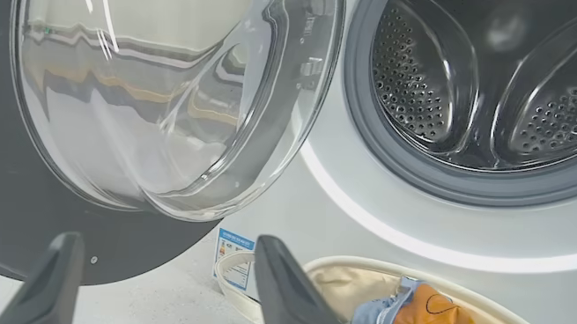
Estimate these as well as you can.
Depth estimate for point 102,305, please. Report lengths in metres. 0.745 metres.
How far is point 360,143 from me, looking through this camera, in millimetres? Maybe 639 millimetres.
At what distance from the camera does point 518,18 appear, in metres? About 0.841 metres from the camera.
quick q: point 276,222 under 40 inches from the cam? Yep.
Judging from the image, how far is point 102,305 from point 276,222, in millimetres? Around 363 millimetres, point to point.
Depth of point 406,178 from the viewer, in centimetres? 63.0 centimetres, roughly.
